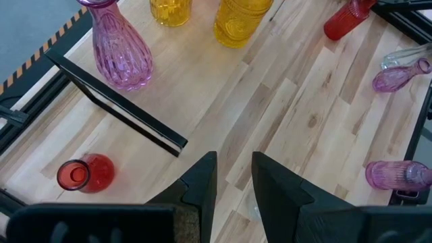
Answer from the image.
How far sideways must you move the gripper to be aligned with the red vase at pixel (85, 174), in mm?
201 millimeters to the left
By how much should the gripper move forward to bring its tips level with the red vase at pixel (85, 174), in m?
~0.173 meters
